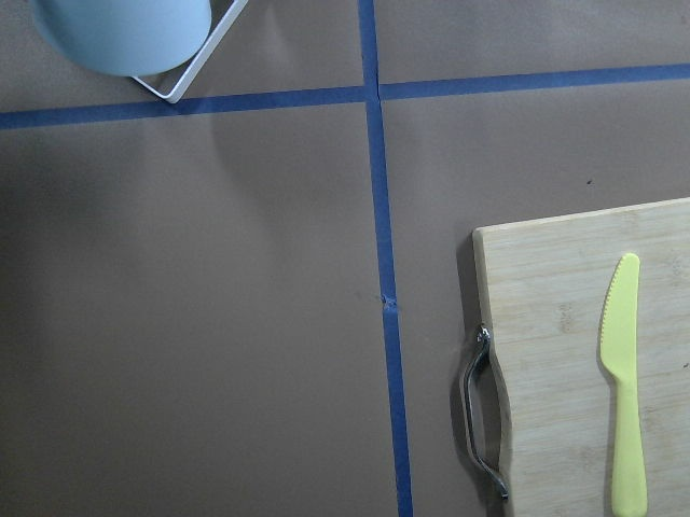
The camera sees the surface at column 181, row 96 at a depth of 301 millimeters.
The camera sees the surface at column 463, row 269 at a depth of 318 millimeters.
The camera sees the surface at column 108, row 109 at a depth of 298 millimeters.
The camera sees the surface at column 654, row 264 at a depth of 310 millimeters.
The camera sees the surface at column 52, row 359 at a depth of 304 millimeters.
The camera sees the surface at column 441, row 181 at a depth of 314 millimeters.
